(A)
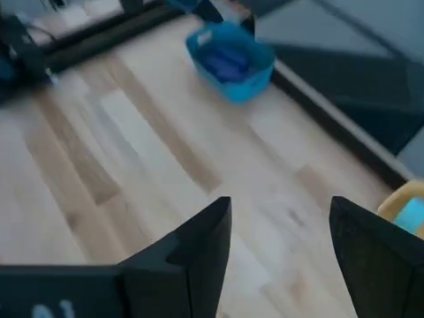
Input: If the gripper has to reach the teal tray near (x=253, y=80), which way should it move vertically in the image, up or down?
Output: up
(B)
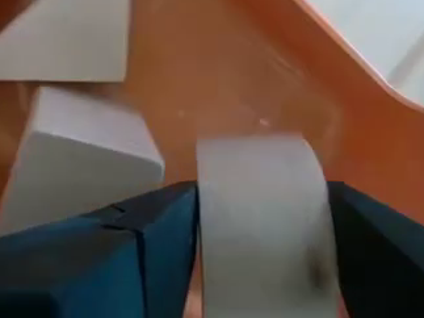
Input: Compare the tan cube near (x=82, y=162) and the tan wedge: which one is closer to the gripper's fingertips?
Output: the tan cube
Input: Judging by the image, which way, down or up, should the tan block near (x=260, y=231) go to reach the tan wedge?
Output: up
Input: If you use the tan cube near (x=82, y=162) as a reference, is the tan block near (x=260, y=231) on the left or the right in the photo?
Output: right
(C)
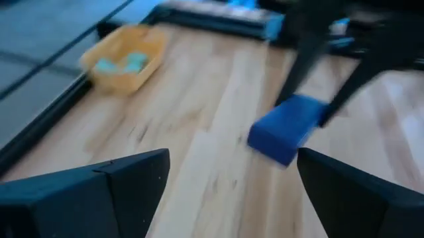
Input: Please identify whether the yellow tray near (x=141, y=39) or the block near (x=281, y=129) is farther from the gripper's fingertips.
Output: the yellow tray
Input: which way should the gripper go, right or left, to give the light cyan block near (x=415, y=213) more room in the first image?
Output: left
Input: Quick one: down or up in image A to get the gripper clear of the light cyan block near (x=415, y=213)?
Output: up
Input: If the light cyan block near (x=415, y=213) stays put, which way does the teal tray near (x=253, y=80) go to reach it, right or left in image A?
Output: right
